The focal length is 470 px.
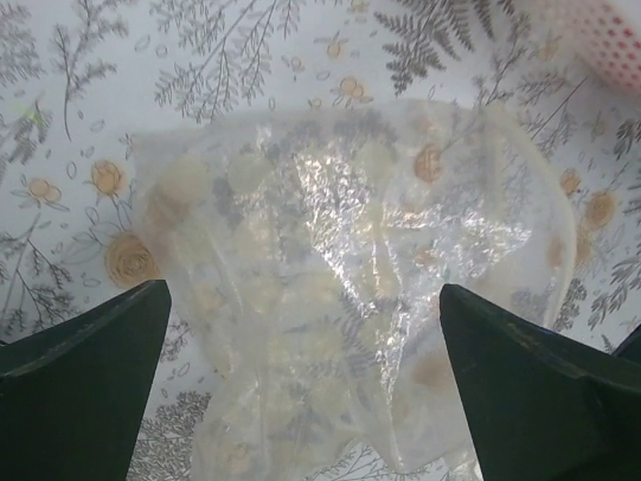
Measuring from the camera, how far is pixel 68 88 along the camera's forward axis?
0.265 metres

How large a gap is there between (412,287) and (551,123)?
0.528ft

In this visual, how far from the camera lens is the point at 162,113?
281 millimetres

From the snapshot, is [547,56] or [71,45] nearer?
[71,45]

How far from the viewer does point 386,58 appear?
0.309 metres

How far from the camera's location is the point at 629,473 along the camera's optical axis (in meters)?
0.065

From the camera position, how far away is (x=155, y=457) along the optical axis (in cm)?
32.1

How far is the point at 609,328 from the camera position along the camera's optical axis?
403mm

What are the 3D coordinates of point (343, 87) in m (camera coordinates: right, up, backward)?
(0.015, 0.101, -0.305)

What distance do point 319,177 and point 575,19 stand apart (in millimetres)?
187

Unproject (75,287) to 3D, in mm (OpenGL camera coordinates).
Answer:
(-154, -29, -287)

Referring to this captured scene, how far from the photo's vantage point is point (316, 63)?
0.298m

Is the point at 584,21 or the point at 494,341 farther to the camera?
the point at 584,21

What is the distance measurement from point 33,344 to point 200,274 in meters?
0.217

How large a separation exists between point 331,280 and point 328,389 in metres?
0.083

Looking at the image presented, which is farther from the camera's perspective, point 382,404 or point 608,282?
point 608,282

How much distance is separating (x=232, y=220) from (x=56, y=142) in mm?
114

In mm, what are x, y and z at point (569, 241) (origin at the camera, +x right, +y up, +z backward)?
(199, 0, -375)

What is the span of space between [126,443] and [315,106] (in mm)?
237

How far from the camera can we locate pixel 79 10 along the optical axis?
0.259 metres

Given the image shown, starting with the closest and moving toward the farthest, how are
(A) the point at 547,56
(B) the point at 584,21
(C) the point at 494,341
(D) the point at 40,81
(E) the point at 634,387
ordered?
1. (E) the point at 634,387
2. (C) the point at 494,341
3. (D) the point at 40,81
4. (B) the point at 584,21
5. (A) the point at 547,56

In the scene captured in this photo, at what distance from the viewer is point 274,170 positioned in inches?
11.98

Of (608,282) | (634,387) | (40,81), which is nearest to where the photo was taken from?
(634,387)
